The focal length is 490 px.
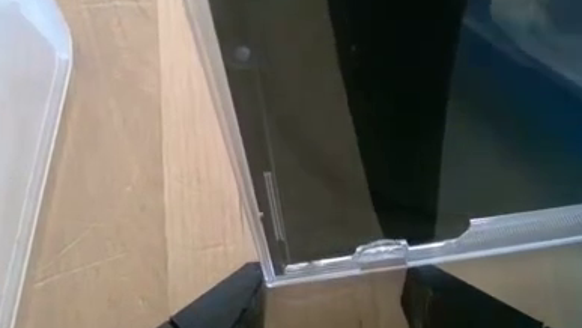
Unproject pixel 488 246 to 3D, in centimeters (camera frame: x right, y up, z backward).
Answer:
(4.0, -1.7, -10.0)

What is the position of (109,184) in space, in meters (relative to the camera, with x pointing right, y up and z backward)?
(-0.039, -0.004, -0.102)

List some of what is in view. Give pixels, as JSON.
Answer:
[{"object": "clear jewel case", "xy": [471, 230]}]

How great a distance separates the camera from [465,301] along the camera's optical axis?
0.266 ft

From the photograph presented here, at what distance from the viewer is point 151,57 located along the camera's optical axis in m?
0.108

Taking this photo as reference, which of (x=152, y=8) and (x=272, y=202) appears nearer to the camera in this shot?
(x=272, y=202)

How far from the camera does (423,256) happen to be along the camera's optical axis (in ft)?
0.330

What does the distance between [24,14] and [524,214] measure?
0.383 feet

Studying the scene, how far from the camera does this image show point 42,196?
102 mm

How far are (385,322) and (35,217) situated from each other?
76mm

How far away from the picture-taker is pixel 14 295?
0.097 meters

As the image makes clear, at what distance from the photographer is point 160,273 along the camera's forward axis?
98 mm

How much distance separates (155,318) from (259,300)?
0.024 m

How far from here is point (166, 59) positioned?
108mm

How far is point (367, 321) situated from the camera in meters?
0.096
